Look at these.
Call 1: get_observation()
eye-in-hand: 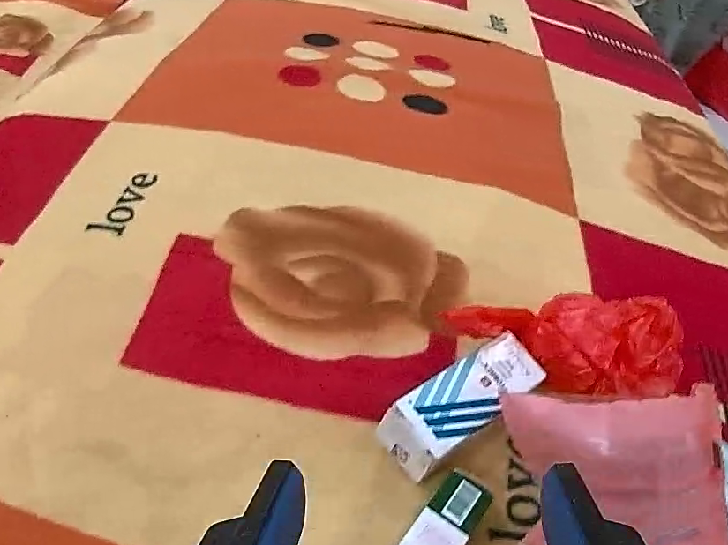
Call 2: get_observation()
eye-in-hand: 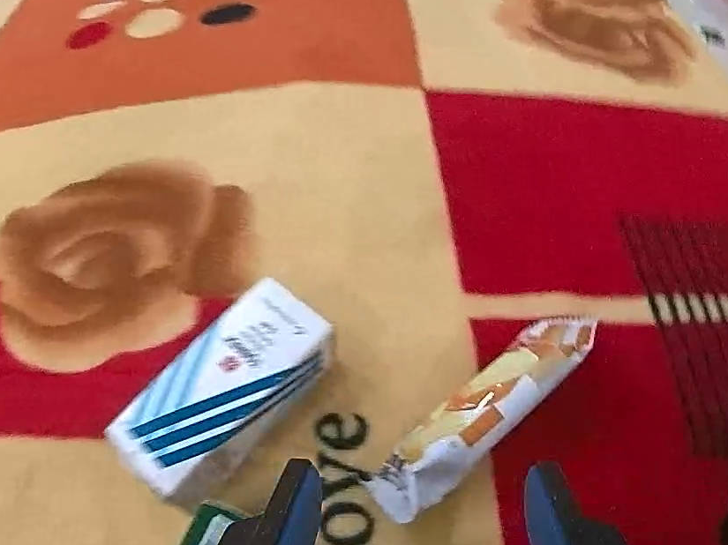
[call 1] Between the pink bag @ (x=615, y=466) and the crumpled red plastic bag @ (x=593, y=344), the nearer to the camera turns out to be the pink bag.
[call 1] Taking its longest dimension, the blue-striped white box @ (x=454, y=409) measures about 7.6 cm.
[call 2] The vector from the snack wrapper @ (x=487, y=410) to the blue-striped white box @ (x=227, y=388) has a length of 7.5 cm.
